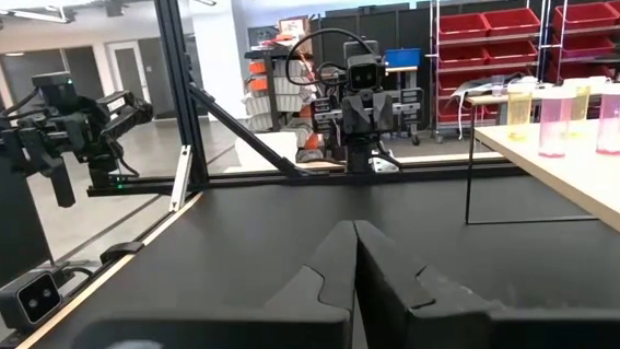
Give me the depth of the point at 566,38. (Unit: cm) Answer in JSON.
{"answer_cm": 382.5}
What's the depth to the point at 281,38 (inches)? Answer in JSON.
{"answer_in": 121.3}
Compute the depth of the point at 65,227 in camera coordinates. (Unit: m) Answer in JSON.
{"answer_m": 2.606}
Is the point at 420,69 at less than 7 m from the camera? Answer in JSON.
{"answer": true}
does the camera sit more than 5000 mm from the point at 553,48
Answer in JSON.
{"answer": false}
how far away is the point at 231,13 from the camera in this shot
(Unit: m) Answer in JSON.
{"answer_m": 4.777}
